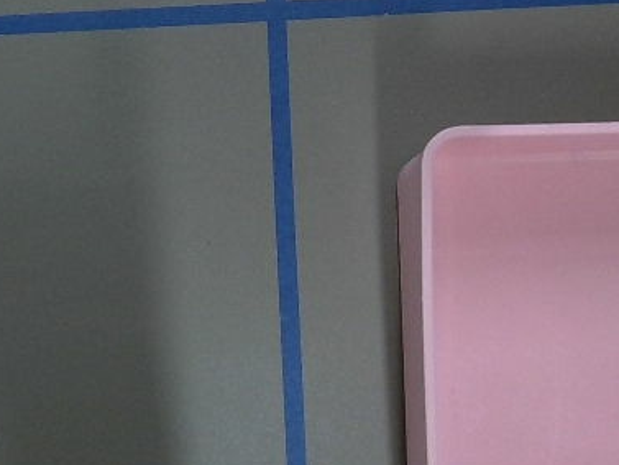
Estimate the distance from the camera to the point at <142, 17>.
37.8 centimeters
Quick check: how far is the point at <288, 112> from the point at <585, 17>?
15.8 centimeters
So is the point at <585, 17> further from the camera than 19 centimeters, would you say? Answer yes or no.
Yes
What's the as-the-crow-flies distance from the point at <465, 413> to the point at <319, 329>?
8.3 centimeters
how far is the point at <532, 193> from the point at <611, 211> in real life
4.0 centimeters
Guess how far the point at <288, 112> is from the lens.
38.6 centimeters
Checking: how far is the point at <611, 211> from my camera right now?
39.5 centimeters
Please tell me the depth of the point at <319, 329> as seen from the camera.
39.3 centimeters
